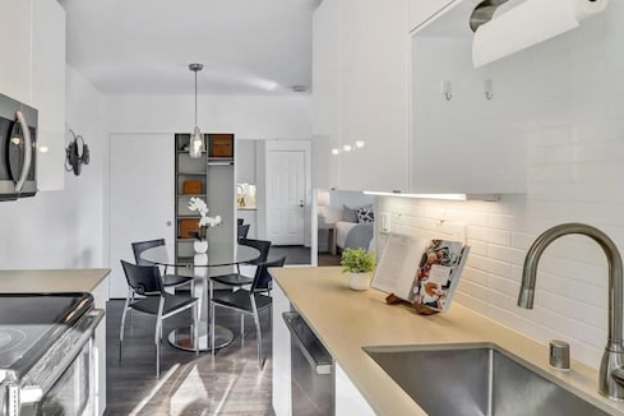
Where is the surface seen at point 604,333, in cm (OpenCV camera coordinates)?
(73, 32, 117)

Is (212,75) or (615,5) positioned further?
(212,75)

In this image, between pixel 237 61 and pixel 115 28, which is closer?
pixel 115 28

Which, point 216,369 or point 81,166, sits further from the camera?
point 81,166

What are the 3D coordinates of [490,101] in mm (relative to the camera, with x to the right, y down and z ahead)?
(607, -365, 1552)

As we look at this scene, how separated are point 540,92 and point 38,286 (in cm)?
228

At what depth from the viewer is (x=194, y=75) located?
13.8 ft

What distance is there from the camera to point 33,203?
3.05 m

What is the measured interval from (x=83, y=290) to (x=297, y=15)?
200cm

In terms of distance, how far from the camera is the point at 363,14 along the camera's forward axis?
1.82 m

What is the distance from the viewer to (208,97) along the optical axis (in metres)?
5.16

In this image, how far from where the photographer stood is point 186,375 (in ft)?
10.2

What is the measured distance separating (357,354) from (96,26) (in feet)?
9.04

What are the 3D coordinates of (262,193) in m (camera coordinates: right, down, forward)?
(-0.68, -0.20, 6.01)

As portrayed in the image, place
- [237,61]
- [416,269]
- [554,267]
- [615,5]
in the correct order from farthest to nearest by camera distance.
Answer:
[237,61] → [416,269] → [554,267] → [615,5]

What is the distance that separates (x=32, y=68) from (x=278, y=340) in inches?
71.1

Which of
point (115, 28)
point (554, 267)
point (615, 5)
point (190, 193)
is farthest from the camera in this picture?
point (190, 193)

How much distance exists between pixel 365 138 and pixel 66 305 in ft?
4.53

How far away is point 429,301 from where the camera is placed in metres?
1.64

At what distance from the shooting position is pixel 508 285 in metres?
1.53

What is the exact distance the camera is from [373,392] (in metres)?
1.02

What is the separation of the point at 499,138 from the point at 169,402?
94.5 inches

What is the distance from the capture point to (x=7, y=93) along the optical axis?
5.92ft
